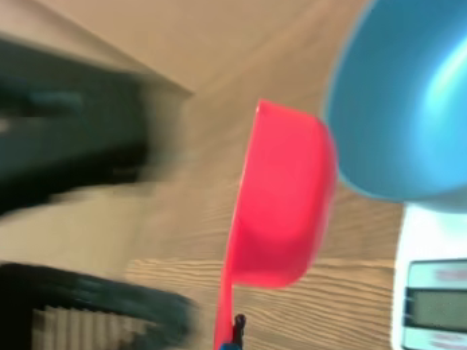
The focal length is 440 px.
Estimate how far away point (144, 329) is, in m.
0.150
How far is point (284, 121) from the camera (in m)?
0.128
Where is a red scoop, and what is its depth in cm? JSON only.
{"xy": [288, 175], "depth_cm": 12.3}
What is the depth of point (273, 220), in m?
0.122
